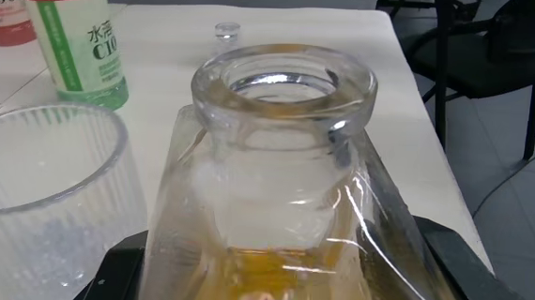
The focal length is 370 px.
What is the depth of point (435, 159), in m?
0.269
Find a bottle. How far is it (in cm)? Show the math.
Position in the image: (67, 3)
Endpoints: (40, 45), (111, 29)
Size in pixels = sqrt((111 - 40)**2 + (45 - 29)**2) = 73 px
Real size ~ 5.7 cm
Depth = focal length * real size / size in pixels = 370 * 5.7 / 73 = 28.9 cm
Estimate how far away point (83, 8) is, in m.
0.277
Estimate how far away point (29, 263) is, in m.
0.122
